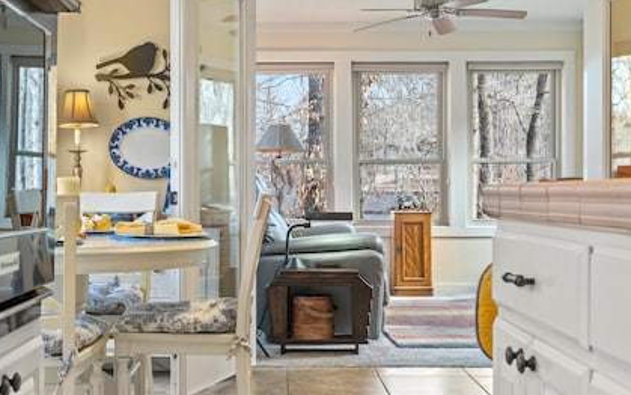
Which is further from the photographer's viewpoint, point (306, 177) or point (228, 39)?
point (306, 177)

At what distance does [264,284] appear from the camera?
4960mm

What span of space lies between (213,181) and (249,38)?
0.85 meters

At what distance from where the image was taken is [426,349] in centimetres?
483

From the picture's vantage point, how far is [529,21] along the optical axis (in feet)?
25.6

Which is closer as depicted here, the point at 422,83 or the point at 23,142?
the point at 23,142

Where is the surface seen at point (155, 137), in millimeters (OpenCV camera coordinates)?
(-884, -330, 4251)

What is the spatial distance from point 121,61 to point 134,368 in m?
2.04

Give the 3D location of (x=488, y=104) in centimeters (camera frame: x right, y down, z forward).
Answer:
(178, -95, 809)

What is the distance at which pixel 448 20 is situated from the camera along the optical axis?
6.07m

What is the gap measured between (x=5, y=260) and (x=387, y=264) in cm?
663

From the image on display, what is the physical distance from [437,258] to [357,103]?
1771 mm

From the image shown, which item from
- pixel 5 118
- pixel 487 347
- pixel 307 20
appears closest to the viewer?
pixel 5 118

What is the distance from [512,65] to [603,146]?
3.87 metres

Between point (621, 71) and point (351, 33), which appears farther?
point (351, 33)

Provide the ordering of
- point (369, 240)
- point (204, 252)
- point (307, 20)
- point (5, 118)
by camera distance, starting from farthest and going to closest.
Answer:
1. point (307, 20)
2. point (369, 240)
3. point (204, 252)
4. point (5, 118)

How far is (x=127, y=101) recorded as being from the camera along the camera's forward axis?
4.25 meters

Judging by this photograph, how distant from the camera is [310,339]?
4.69 meters

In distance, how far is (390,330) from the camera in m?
5.52

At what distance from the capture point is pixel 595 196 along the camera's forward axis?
1.09 metres

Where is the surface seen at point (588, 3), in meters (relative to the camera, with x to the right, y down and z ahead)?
(1.49, -1.06, 4.36)

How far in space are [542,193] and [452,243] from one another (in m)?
6.66

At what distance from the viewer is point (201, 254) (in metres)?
2.64
